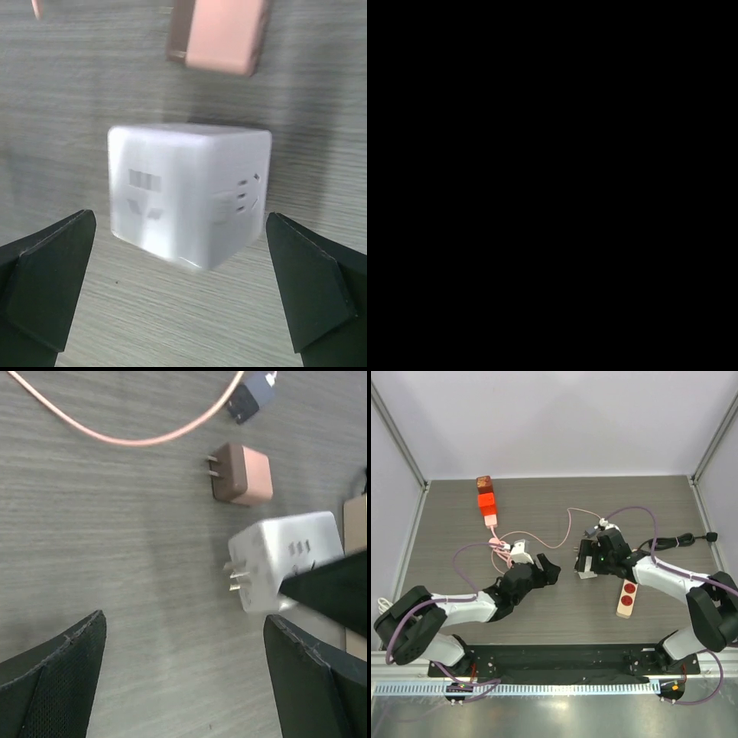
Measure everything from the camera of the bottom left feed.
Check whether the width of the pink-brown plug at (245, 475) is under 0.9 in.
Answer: no
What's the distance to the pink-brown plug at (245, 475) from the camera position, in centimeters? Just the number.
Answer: 26.1
